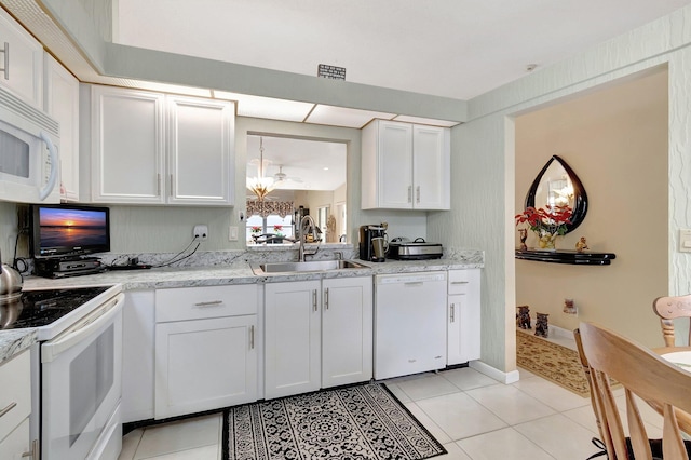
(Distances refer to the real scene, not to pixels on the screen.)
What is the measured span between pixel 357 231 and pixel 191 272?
1524 millimetres

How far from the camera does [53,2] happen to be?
56.8 inches

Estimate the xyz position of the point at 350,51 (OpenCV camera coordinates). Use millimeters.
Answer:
(39, -1424, 2588)

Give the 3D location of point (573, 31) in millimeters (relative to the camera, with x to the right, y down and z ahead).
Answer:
(1603, -1391, 2279)

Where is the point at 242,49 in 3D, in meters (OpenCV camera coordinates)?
(-0.82, -1.44, 2.59)

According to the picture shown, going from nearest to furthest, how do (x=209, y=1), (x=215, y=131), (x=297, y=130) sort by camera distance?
1. (x=209, y=1)
2. (x=215, y=131)
3. (x=297, y=130)

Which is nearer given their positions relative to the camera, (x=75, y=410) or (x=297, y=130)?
(x=75, y=410)

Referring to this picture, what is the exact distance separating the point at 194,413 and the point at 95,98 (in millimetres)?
2090

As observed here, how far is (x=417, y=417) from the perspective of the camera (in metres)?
2.10

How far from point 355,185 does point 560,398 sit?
2.34 meters

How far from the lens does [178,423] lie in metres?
2.03

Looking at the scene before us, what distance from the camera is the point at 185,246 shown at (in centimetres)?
257

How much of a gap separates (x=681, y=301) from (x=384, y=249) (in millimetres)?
1858

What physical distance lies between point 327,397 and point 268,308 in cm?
79

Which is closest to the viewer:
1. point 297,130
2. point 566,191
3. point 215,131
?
point 215,131

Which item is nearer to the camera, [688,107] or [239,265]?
[688,107]

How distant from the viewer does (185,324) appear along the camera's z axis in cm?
198

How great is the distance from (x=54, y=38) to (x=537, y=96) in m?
2.93

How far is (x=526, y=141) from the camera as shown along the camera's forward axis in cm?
407

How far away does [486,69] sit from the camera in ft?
9.38

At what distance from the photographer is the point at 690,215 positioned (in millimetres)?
1625

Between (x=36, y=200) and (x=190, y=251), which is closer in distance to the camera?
(x=36, y=200)

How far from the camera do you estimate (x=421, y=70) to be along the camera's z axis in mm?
2902
